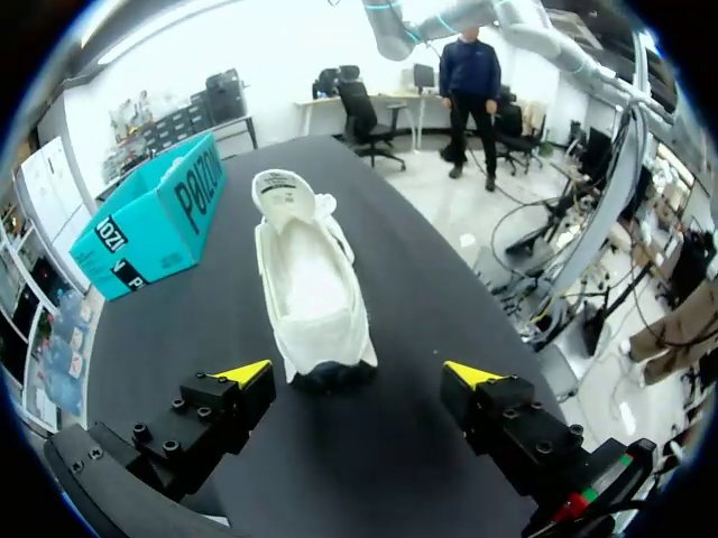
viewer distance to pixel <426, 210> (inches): 69.2
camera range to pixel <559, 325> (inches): 29.1
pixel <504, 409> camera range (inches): 2.3
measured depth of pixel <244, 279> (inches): 12.4
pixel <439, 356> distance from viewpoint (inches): 9.3
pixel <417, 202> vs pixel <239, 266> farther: pixel <417, 202>
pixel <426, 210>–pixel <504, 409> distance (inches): 72.9
